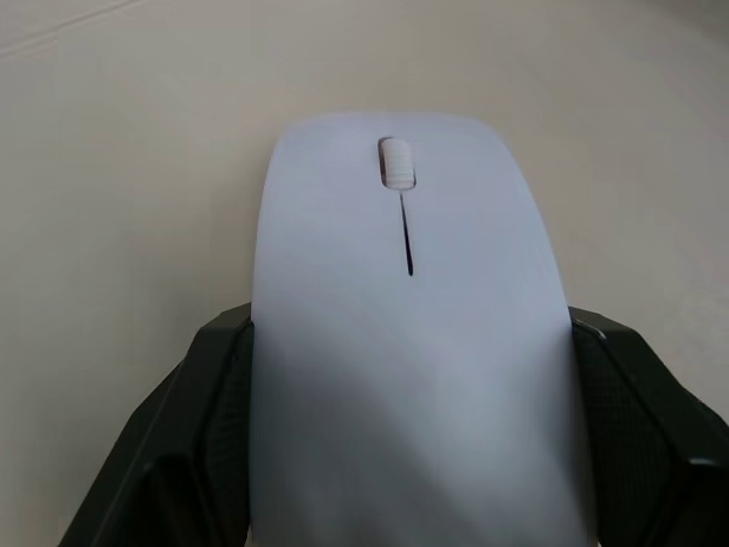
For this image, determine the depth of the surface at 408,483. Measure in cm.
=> 7.0
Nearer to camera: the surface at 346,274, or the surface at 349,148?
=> surface at 346,274
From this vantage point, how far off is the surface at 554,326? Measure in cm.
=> 8.2
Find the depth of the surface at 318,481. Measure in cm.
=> 7.2
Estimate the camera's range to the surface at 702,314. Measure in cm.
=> 10.5
